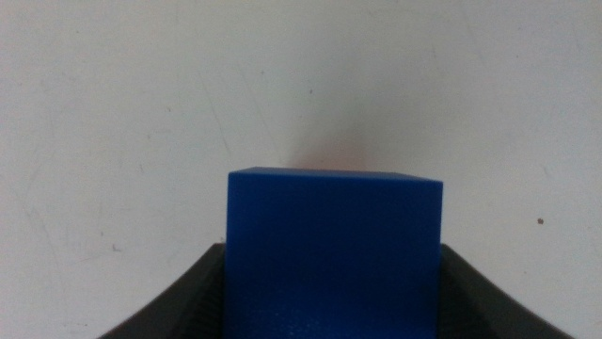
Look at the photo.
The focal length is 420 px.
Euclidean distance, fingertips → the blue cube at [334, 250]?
21 millimetres

